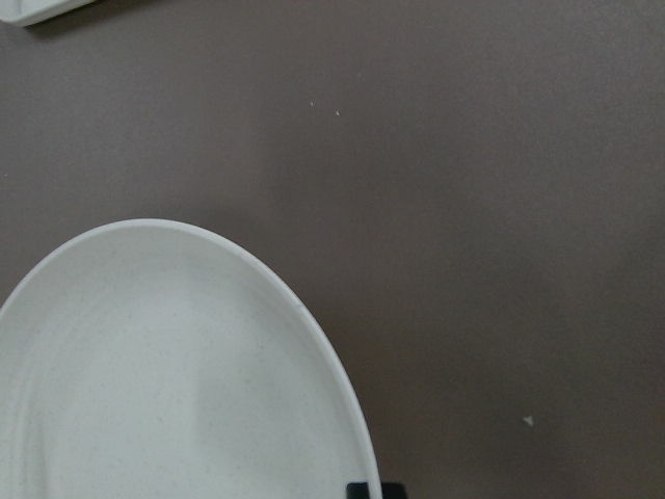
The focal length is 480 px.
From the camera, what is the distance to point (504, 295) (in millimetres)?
180

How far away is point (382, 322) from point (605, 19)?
146mm

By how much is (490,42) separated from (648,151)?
75 mm

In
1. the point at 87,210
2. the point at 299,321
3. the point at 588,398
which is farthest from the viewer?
the point at 87,210

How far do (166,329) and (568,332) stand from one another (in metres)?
0.162

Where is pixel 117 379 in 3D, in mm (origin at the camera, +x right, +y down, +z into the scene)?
(-99, 60, 220)

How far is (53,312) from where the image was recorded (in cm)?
21.9

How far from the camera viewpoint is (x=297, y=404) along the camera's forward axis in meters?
0.190

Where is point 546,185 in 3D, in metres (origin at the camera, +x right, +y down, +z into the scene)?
(0.080, -0.024, 0.181)

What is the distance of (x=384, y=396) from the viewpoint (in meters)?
0.190

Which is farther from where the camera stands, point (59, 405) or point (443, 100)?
point (59, 405)

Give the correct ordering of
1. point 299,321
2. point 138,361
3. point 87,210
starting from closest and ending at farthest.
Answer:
point 299,321 < point 138,361 < point 87,210

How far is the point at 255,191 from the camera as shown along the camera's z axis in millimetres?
229

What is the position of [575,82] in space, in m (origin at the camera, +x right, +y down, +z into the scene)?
(0.092, -0.063, 0.184)

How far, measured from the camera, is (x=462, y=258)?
0.188m

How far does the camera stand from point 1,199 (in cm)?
29.9

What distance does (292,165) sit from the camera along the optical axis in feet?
0.734

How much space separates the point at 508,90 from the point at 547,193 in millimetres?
45

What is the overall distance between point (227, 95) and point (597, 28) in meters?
0.168

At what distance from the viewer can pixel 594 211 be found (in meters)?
0.174

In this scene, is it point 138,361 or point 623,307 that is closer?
point 623,307

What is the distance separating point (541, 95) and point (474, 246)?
0.213 ft

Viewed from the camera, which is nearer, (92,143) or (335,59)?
(335,59)
